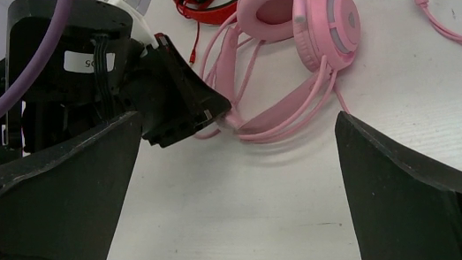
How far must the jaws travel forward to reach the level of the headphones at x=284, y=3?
260 mm.
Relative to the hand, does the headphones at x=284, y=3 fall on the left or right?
Right.
